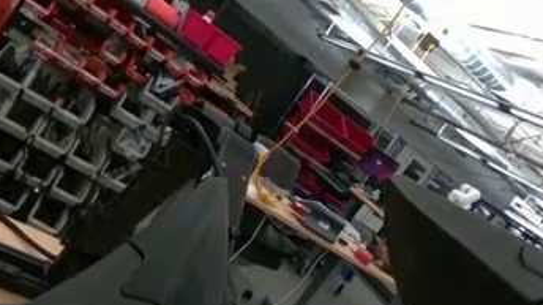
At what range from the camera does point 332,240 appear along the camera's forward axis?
2.920m

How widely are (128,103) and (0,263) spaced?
5.426 ft

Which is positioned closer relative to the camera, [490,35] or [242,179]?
[242,179]

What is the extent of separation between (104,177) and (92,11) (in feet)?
2.489

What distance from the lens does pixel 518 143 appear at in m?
5.557

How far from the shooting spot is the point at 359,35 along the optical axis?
17.161 ft

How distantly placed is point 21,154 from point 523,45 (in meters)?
4.433

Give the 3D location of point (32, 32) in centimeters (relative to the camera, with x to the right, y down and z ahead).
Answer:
(-104.3, -52.2, 213.8)

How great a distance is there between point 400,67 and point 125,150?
379.4 cm

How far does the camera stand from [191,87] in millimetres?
2413

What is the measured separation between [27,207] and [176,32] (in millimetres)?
1006

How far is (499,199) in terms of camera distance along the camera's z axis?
567.5 centimetres

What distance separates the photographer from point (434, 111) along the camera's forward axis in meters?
5.566

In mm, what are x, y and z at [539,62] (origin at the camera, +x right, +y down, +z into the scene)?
(2515, -853, 4793)

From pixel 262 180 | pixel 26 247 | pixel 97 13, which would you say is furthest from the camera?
pixel 262 180

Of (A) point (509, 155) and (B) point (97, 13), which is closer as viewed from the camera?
(B) point (97, 13)

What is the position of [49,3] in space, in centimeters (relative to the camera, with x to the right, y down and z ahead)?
(-95.8, -64.0, 211.0)

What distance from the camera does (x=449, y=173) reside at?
18.404 feet

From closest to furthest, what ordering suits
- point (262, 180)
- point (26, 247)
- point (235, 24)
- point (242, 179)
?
point (242, 179) < point (26, 247) < point (262, 180) < point (235, 24)

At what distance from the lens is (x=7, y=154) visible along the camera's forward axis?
83.15 inches

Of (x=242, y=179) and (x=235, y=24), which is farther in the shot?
(x=235, y=24)

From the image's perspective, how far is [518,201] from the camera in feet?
18.363

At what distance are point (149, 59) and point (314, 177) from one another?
2.914 m
